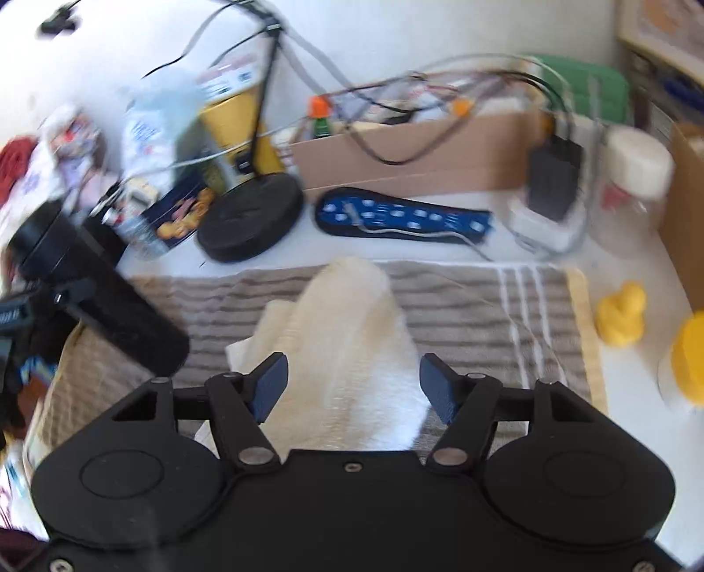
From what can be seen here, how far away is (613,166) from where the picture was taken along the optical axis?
0.639ft

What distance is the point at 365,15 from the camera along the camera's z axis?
1.134 feet

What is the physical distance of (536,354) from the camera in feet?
0.68

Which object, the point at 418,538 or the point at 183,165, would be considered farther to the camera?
the point at 183,165

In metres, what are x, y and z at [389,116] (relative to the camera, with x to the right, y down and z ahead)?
(0.049, -0.227, 0.404)

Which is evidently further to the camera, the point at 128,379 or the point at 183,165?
the point at 183,165

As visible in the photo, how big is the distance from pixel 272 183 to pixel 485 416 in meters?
0.43

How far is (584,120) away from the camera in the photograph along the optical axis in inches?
9.10

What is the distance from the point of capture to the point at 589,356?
0.629ft

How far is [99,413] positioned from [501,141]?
0.56m

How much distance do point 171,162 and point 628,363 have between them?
55.4 centimetres

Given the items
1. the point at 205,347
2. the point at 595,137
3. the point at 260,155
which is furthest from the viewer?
the point at 260,155

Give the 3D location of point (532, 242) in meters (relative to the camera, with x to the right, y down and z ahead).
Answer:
(0.166, -0.038, 0.271)

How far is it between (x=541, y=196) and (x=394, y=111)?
0.807 feet

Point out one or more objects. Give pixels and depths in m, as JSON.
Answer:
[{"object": "charger block", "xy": [552, 185], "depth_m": 0.227}, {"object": "yellow duck", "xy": [623, 317], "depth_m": 0.180}, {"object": "cream cloth", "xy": [348, 326], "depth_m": 0.204}, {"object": "striped towel", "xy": [462, 304], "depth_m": 0.255}]

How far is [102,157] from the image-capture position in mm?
562

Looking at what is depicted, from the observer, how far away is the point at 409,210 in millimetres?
342

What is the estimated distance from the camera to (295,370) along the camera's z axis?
0.629ft
